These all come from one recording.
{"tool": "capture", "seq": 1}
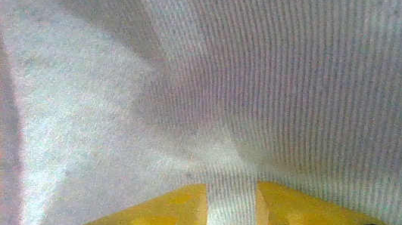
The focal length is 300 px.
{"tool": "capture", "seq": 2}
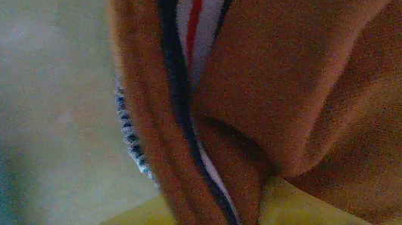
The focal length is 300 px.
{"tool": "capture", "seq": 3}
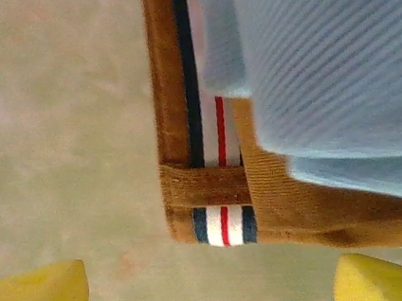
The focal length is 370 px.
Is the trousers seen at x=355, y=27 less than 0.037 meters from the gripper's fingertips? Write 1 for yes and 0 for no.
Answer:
0
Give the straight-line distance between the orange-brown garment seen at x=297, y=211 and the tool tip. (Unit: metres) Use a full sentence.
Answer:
From the end effector fingertips to the orange-brown garment seen at x=297, y=211 it is 0.027 meters.
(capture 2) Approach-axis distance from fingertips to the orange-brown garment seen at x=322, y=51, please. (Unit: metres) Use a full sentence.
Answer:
Looking down the gripper's axis, the fingertips are behind the orange-brown garment seen at x=322, y=51 by 0.014 meters.
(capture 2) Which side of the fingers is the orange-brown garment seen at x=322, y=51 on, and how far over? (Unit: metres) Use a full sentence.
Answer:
Laterally, the orange-brown garment seen at x=322, y=51 lies away from the gripper tips by 0.027 meters right.
